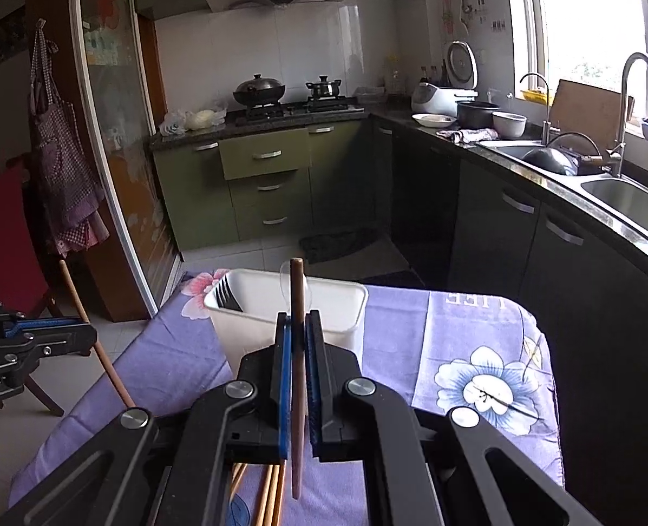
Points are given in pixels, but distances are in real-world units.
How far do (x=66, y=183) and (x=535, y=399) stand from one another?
1.55m

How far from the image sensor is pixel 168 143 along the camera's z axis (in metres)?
1.64

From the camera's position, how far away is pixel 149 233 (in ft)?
5.21

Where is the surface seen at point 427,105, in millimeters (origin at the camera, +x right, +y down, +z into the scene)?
(514, -743, 1419)

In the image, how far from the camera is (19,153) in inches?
69.68

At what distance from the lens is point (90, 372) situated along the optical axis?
125.3 cm

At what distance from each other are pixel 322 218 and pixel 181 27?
5.488 ft

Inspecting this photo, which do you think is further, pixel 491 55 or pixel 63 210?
pixel 491 55

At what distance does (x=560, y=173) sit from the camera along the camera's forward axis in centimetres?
85.3

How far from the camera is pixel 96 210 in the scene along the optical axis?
1.21m

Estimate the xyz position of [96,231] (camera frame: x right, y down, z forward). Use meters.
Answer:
(-1.029, -0.130, 1.254)

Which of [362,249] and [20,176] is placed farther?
[362,249]

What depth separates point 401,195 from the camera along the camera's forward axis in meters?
1.68

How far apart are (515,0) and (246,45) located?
173.1 cm

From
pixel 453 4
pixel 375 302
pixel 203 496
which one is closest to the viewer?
pixel 203 496

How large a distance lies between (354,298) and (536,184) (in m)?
0.71

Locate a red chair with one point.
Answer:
[0, 239]

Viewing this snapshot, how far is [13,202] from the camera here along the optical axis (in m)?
0.86
